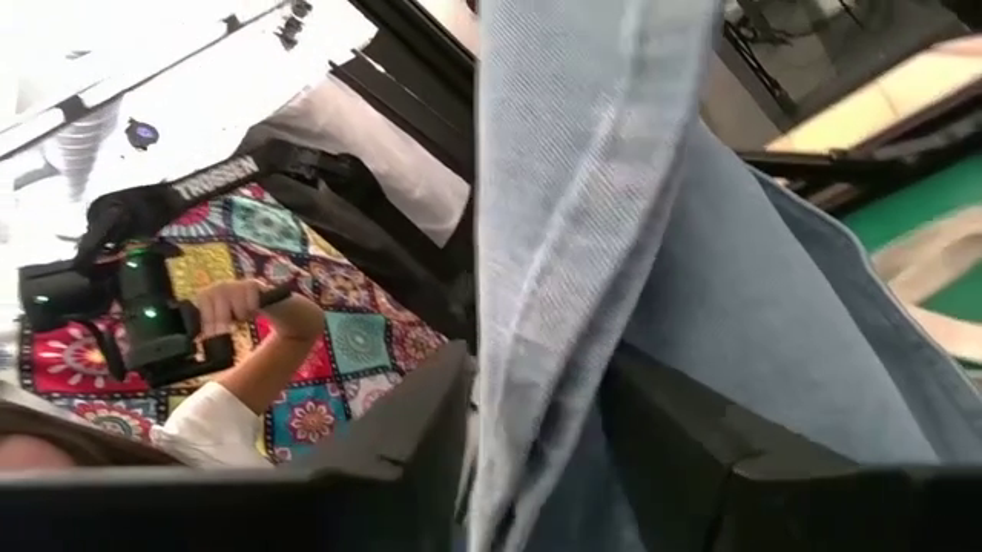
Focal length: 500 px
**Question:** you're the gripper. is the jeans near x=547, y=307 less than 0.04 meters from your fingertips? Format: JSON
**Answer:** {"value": true}

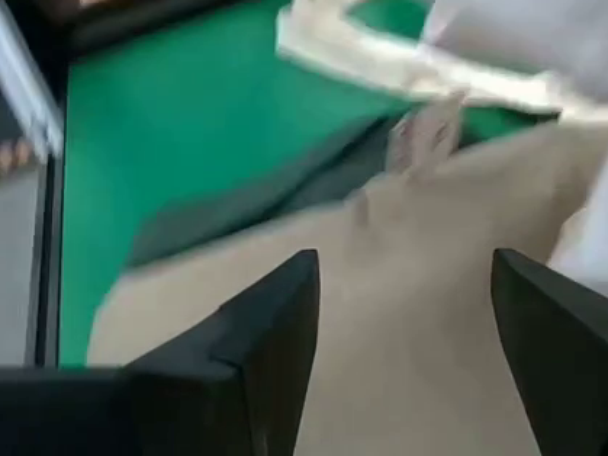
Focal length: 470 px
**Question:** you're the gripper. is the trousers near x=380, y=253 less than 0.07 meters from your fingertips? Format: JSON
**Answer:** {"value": false}

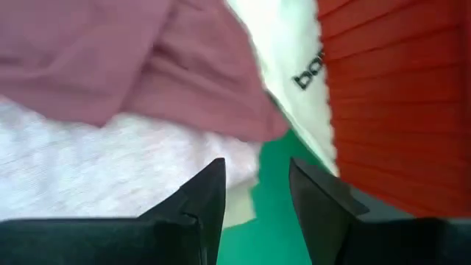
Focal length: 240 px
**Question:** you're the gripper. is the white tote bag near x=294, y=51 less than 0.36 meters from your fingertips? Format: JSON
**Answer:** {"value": true}

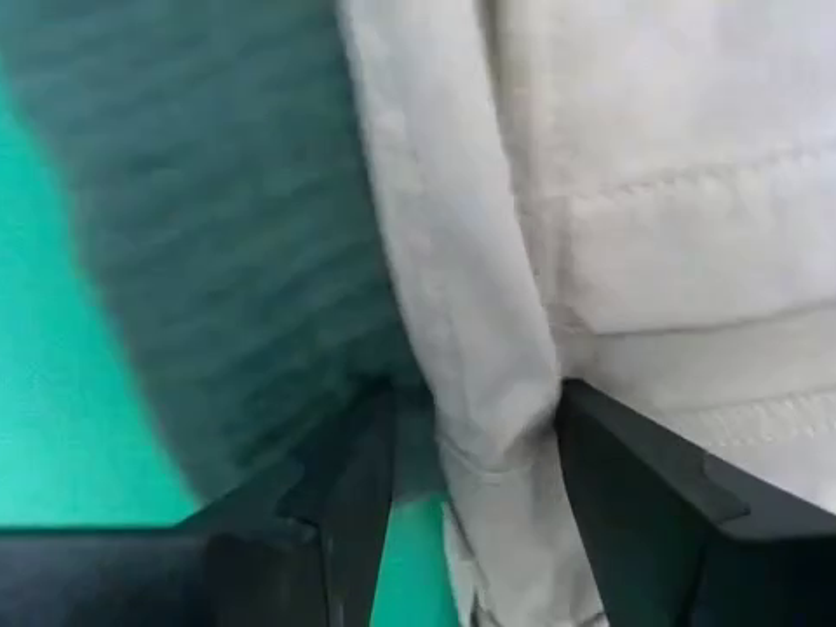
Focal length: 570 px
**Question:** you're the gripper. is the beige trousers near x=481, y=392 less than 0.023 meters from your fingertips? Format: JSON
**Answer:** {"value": true}

